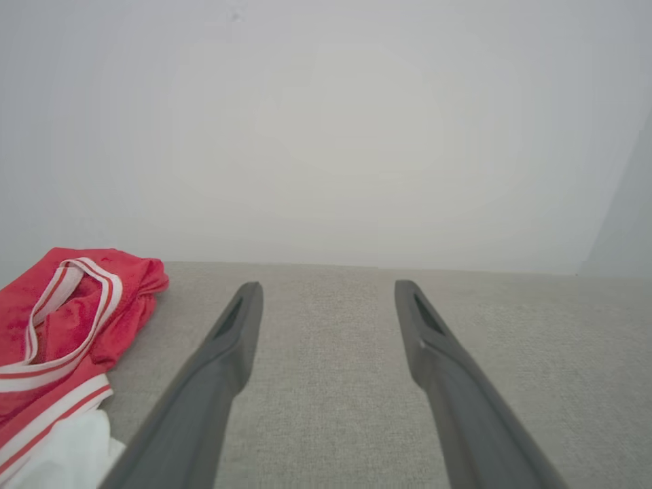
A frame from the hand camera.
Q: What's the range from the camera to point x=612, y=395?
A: 25.2 cm
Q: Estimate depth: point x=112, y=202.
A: 57.5 cm
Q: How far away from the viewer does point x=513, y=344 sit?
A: 30.3 cm
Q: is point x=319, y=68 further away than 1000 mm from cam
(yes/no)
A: No
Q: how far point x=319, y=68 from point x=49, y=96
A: 41.7 cm
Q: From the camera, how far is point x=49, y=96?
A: 49.3 cm
